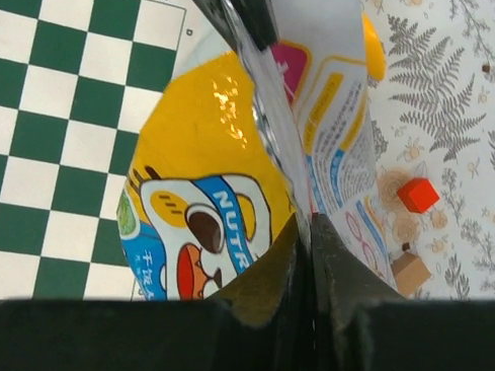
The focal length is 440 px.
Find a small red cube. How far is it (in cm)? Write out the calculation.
Position in the image: (417, 194)
Edge pixels: (408, 181), (427, 209)
Size in pixels = sqrt((427 - 408)**2 + (209 - 181)**2) = 34 px
True size ~ 3.1 cm
Depth = focal length * true size / size in pixels = 440 * 3.1 / 34 = 40.1 cm
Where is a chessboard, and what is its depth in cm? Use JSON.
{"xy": [35, 40], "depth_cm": 34.6}
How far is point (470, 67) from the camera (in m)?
0.455
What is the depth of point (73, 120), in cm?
35.3
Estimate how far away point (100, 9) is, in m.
0.360
